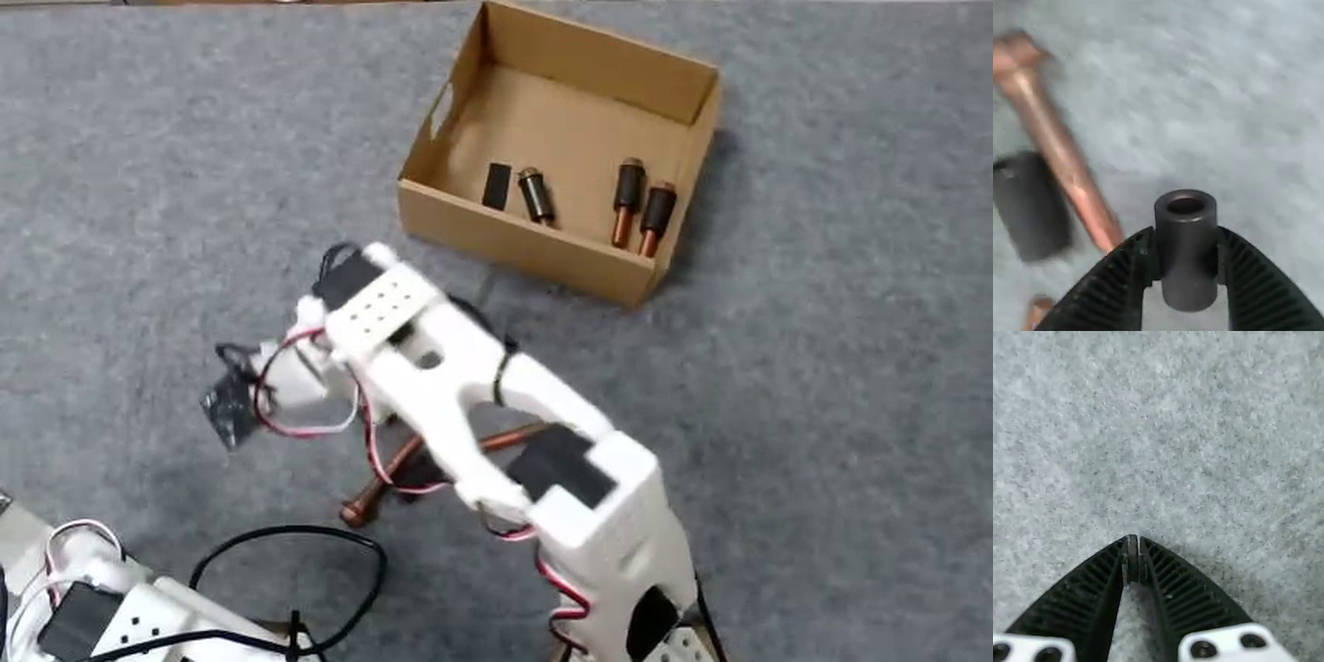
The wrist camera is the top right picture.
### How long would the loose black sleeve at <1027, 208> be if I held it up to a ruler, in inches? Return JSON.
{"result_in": 1.4}

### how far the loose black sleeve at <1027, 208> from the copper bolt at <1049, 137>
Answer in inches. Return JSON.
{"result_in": 0.9}

